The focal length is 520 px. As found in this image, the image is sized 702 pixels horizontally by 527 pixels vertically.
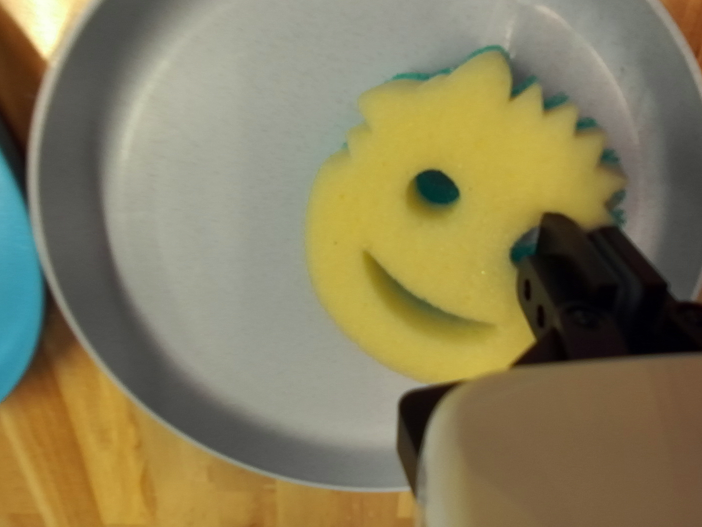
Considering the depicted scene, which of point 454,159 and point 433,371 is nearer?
point 454,159

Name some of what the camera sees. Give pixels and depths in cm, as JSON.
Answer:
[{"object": "sponge", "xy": [389, 205], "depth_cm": 15.5}, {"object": "grey plate", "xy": [194, 243], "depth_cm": 21.7}]

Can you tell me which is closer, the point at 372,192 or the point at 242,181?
the point at 372,192

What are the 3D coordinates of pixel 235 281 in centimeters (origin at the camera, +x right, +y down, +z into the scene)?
(-5.0, 0.8, 22.6)

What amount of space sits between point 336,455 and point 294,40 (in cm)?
19.6

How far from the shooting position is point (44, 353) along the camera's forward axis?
0.250 meters

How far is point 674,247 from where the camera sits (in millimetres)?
203

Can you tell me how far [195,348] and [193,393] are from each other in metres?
0.024

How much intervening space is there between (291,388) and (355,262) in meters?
0.115

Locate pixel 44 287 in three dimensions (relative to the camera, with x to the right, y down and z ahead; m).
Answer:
(-0.119, 0.009, 0.204)

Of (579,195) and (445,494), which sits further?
(579,195)

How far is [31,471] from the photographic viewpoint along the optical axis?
0.963 feet

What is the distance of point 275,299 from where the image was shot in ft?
0.756

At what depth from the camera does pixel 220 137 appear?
0.636ft

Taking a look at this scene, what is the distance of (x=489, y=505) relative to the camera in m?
0.062

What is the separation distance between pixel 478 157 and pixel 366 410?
6.26 inches

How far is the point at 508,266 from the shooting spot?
155 mm

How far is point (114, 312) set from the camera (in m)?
0.225
